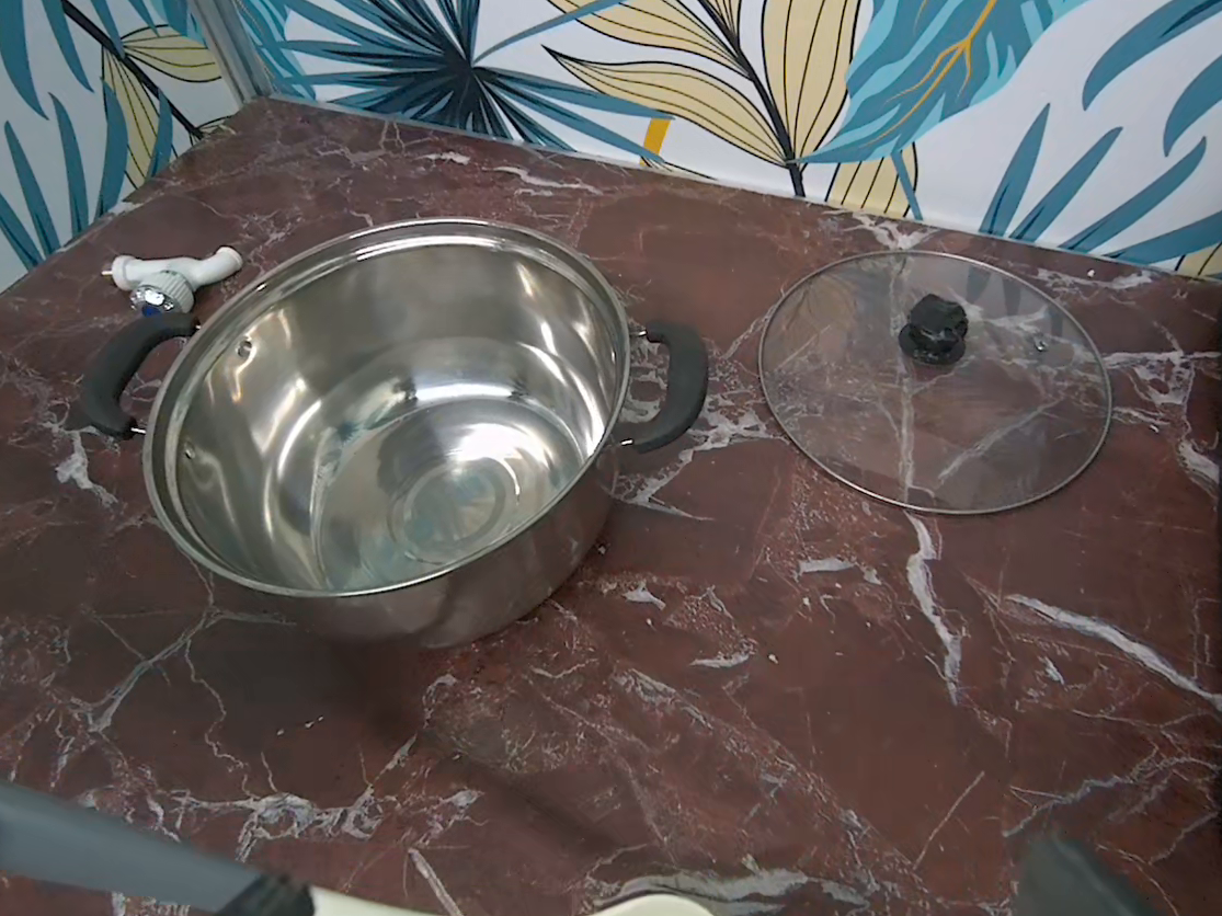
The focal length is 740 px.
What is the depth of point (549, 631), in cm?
44.0
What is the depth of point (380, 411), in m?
0.517
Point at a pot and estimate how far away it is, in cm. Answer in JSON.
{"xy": [386, 432], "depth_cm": 52.1}
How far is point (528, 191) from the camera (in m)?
0.709
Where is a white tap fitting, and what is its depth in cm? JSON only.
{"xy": [159, 286], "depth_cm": 59.6}
